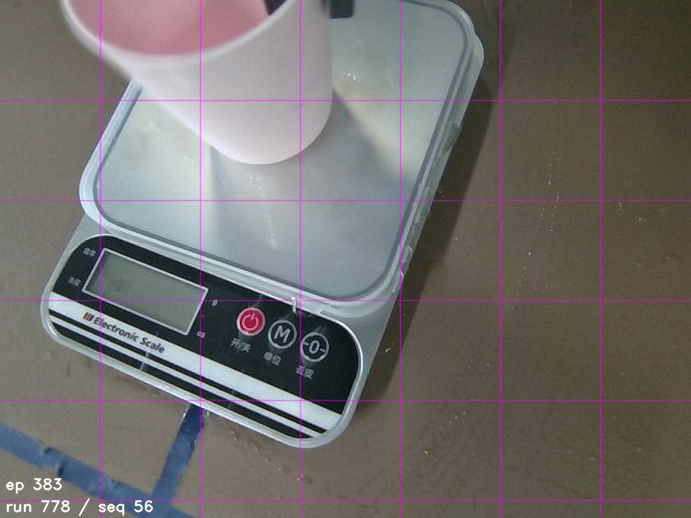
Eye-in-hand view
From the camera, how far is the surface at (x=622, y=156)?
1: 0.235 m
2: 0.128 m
1
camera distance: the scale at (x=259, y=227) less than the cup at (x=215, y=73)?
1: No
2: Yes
1
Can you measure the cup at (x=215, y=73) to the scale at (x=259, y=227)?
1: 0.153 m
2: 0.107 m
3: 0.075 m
3
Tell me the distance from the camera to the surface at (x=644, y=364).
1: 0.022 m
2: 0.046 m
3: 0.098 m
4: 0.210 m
4
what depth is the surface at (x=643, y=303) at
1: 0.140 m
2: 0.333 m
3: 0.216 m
3
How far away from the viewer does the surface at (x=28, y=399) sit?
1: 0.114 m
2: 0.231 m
2
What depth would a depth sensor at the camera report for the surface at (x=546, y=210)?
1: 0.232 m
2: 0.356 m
1
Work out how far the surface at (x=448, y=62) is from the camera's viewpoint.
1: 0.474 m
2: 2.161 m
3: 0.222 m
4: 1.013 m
3
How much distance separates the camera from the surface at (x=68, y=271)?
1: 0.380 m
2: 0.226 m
2
